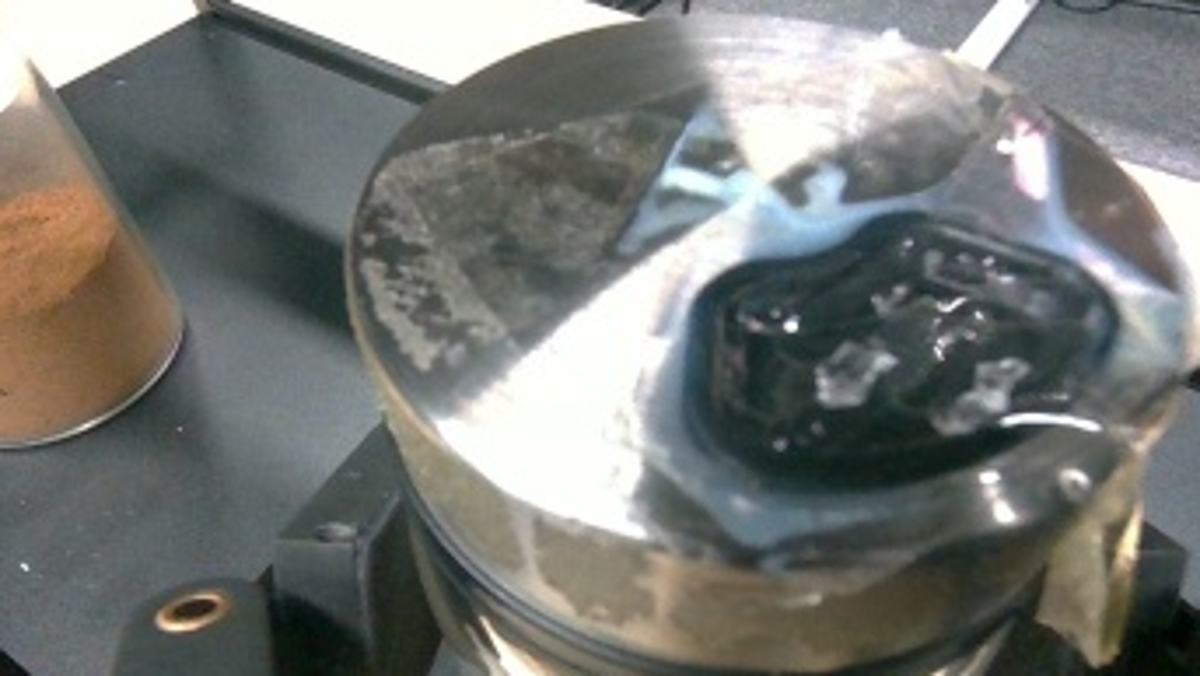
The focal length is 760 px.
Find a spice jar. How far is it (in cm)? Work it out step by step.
Location: (33, 327)
Opposite edges: (31, 68), (31, 443)
Size in pixels = 443 - 68 = 375 px
Actual size ≈ 8.0 cm
Depth = focal length · actual size / size in pixels = 760 · 8.0 / 375 = 16.2 cm
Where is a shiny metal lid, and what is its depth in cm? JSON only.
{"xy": [767, 295], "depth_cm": 5.6}
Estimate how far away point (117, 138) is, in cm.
25.3
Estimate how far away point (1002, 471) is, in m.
0.048
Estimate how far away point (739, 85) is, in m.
0.071
